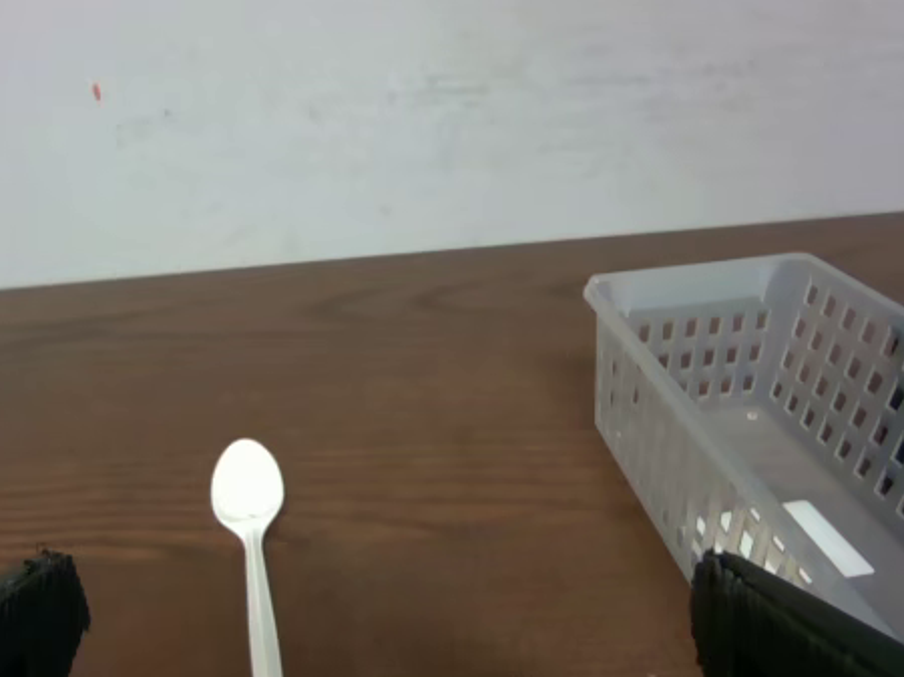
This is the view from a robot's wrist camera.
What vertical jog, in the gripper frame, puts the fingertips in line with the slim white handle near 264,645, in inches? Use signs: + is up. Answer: -6.2
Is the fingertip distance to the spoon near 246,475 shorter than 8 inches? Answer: no
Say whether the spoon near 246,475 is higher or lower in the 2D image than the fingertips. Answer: higher
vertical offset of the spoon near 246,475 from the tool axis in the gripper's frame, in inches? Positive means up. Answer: -5.7
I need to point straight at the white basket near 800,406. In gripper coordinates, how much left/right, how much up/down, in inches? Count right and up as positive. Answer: (+9.0, -4.2)
